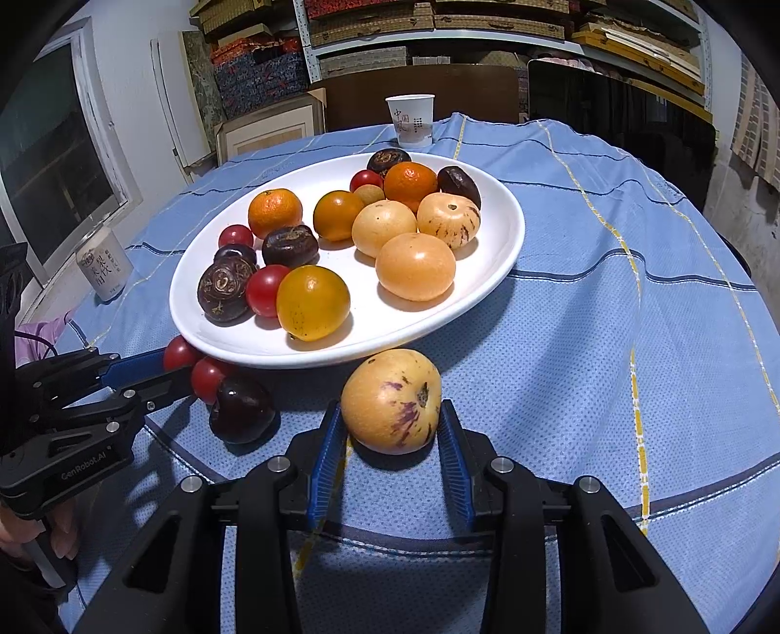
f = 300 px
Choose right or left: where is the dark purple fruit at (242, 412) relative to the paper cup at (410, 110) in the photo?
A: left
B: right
A

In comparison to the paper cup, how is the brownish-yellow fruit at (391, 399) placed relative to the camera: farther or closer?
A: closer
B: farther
A

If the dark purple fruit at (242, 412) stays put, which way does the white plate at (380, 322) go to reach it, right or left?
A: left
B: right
A

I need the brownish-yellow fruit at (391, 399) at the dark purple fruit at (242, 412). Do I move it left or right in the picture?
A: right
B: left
B

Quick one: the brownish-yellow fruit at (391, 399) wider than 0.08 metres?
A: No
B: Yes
A

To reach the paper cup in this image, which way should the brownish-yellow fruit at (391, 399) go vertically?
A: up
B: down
A

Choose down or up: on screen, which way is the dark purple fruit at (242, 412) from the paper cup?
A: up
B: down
B

